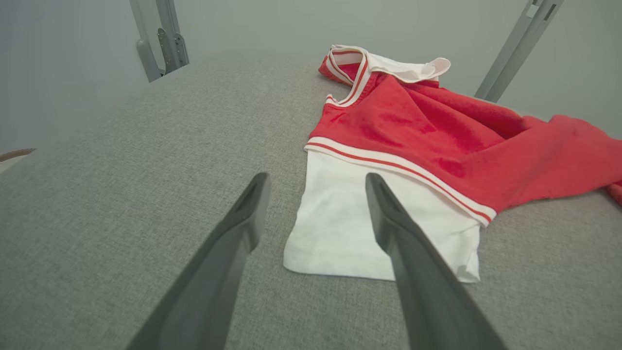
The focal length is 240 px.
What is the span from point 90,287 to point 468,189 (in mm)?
269

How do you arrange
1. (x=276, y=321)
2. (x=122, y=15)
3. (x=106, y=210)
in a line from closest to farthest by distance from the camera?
(x=276, y=321), (x=106, y=210), (x=122, y=15)

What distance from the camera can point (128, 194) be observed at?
0.176 meters

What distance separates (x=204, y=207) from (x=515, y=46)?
77.8 cm

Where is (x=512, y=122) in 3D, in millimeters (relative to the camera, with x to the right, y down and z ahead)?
(206, -46, 235)

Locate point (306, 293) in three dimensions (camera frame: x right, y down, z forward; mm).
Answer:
(-3, 76, 142)

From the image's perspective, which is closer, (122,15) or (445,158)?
(445,158)

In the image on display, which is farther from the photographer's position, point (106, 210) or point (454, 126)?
point (454, 126)

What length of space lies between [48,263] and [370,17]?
0.732m

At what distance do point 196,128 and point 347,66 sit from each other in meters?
0.197

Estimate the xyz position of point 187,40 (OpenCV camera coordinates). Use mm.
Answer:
(-420, -435, 794)

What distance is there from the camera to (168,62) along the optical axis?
2.646ft

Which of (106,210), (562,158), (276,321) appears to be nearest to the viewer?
(276,321)

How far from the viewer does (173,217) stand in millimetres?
167

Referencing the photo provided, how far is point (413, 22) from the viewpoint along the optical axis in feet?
1.948

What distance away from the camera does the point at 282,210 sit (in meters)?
0.176

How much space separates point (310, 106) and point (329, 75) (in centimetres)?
8.2

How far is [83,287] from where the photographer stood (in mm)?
135

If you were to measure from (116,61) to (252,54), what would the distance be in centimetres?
49.7

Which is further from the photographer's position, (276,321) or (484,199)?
(484,199)

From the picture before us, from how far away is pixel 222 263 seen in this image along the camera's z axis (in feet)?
0.219

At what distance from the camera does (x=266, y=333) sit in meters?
0.128

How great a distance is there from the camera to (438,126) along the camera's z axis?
0.247 meters
